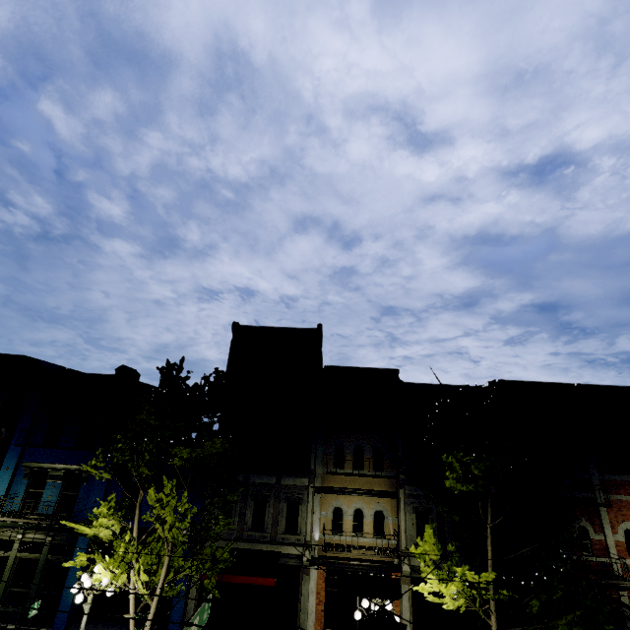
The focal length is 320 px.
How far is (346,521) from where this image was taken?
15.0m

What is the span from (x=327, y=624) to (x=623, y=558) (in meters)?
12.6

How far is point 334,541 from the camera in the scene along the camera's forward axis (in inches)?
580

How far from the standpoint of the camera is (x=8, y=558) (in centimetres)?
1474

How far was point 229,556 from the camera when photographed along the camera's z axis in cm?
1388

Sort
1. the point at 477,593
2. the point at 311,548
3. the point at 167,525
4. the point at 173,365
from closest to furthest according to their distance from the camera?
1. the point at 477,593
2. the point at 167,525
3. the point at 173,365
4. the point at 311,548

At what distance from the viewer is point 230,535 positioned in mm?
14938

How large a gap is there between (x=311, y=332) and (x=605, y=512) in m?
16.3

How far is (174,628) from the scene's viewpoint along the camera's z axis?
525 inches

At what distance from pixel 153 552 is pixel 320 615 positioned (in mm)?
7571

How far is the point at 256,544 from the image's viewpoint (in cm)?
1450

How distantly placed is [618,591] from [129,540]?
2177cm

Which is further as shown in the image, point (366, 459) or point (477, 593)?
point (366, 459)

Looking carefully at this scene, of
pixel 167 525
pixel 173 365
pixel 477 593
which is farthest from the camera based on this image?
pixel 173 365

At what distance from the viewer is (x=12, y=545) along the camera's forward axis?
14.9 m

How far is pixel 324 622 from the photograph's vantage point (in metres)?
13.5

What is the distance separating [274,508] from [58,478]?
11060 millimetres

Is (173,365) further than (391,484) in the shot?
No

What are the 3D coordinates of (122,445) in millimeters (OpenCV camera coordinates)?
(-6467, 4383, 10586)

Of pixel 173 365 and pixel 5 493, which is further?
pixel 5 493

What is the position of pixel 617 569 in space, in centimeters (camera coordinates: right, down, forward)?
(1284, 1079, 1336)

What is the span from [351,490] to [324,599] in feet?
14.4

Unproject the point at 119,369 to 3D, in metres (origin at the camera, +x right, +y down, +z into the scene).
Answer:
(-10.57, 2.96, 17.05)
